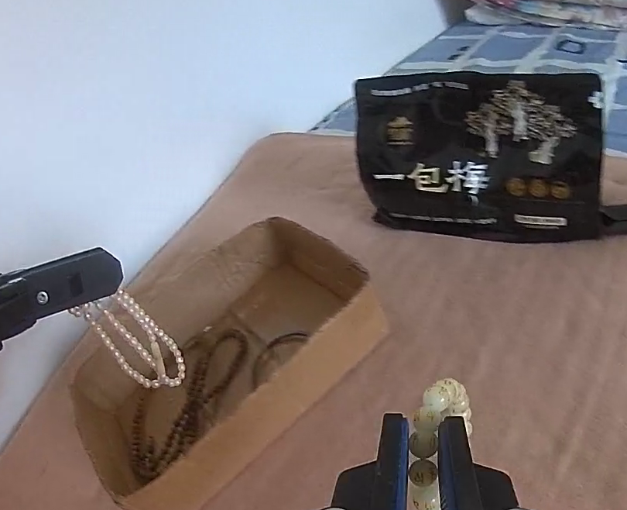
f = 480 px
Find the distance between the spot at pixel (490, 0) and the camera. 94.3 cm
Tell me which of the spot at pixel (558, 167) and the spot at pixel (222, 293) sits nearer to the lens. the spot at pixel (558, 167)
Can you tell how far the spot at pixel (347, 278) is from the camera? 40.3 cm
what depth is the spot at pixel (112, 214) at 59.2 cm
Which is nearer to the camera, would you say: the spot at pixel (460, 459) or the spot at pixel (396, 370)? the spot at pixel (460, 459)
Measure how far the spot at pixel (222, 293) and the spot at pixel (490, 0) are from each other. 92.3 cm
